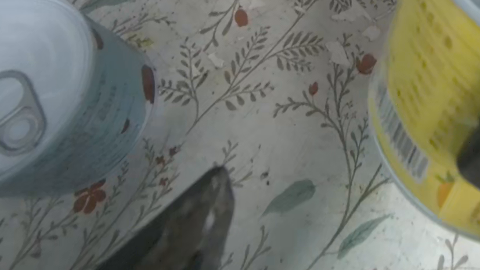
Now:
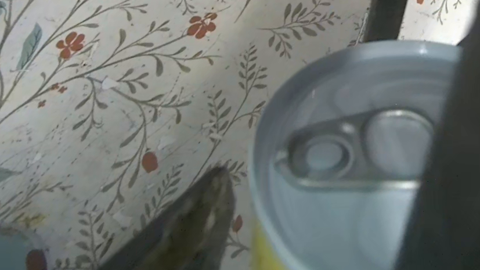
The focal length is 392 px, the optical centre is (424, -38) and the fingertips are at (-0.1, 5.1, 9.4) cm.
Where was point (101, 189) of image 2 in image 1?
[199, 30]
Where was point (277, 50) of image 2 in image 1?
out of view
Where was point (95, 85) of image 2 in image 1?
out of view
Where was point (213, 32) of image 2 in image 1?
out of view
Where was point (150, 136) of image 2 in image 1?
out of view
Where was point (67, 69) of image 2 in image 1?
out of view
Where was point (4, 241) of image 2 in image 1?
[127, 50]
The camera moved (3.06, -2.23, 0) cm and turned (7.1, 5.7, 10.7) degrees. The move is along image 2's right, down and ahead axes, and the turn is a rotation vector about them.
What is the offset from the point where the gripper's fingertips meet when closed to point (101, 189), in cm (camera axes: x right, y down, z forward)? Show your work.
Same point in image 1: (199, 30)
Lens distortion: small
Corrected for the turn = (199, 30) rotated by (-7.1, -5.7, -10.7) degrees = (157, 137)
Parallax in x = 157 - 101 = 56 px
Pixels from centre = 157 - 424 = -267 px
Depth = (focal length * move right - pixels from centre * move ahead) / parallax = (392 * 3.06 - (-267) * 0) / 56 = (1199.52 - 0) / 56 = 1199.52 / 56 = 21.4 cm
Right of the camera: about -17.7 cm
Down from the camera: about 11.6 cm
From the fingertips = (right, down, depth) - fingertips = (-17.7, 11.6, 21.4) - (-0.1, 5.1, 9.4) = (-17.6, 6.5, 12.0) cm
Is that point where the fingertips would close? no
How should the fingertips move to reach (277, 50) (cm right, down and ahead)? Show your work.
Same point in image 1: out of view, so can't triangulate
Depth by eye: about 26.3 cm
Right of the camera: about -9.9 cm
Down from the camera: about 5.5 cm
From the fingertips = (right, down, depth) - fingertips = (-9.9, 5.5, 26.3) - (-0.1, 5.1, 9.4) = (-9.8, 0.4, 16.9) cm
Is that point where the fingertips would close? no
